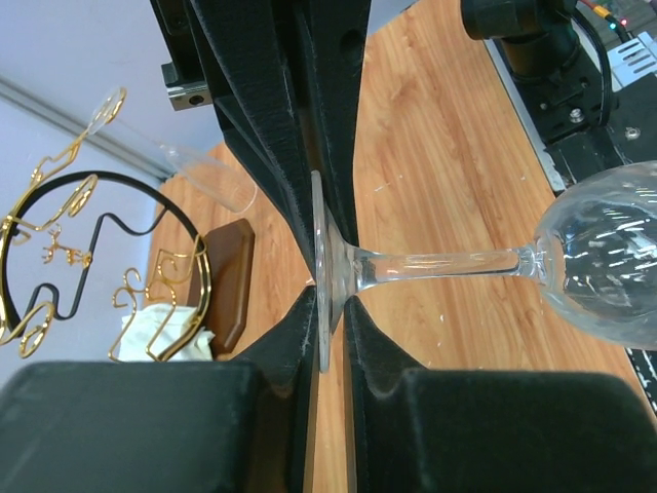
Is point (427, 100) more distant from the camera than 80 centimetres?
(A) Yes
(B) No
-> B
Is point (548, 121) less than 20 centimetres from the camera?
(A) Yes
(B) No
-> B
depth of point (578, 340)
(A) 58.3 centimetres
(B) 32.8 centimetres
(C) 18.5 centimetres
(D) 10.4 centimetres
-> B
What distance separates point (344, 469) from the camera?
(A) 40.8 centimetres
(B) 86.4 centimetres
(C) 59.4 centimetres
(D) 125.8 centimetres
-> A
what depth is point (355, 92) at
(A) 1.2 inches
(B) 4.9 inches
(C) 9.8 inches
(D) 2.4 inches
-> B
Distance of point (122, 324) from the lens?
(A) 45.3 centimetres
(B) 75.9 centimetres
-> B
